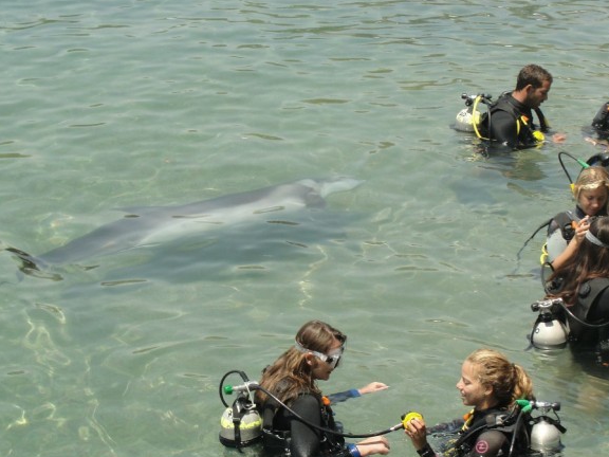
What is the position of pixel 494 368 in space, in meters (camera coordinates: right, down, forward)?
(1.04, 0.77, 5.44)

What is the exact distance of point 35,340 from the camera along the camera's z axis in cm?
743

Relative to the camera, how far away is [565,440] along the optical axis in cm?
619

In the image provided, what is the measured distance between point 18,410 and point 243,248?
3.03 m

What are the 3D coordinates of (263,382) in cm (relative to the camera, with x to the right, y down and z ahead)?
(-23, 87, 568)

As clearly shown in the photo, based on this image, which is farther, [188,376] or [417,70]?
[417,70]

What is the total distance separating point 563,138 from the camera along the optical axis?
11.1 m

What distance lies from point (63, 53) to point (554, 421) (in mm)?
10697

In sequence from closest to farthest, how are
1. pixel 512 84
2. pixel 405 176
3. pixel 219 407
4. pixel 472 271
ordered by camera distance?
pixel 219 407
pixel 472 271
pixel 405 176
pixel 512 84

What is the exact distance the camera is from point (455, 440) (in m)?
5.77

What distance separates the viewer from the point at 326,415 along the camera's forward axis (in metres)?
5.66

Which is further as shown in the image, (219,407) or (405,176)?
(405,176)

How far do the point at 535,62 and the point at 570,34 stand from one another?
180 cm

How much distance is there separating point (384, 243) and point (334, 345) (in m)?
3.56

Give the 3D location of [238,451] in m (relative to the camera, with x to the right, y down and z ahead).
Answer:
(-0.39, 1.32, 5.95)

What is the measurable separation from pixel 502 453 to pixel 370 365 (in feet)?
6.14

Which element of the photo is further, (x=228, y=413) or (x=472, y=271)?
(x=472, y=271)

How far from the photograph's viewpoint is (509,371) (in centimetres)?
549

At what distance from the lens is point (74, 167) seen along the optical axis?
10.7 m

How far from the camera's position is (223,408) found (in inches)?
259

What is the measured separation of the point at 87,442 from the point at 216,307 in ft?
6.73

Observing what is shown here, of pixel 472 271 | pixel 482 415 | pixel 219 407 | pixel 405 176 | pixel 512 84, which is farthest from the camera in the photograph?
pixel 512 84

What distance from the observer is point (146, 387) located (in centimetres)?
688
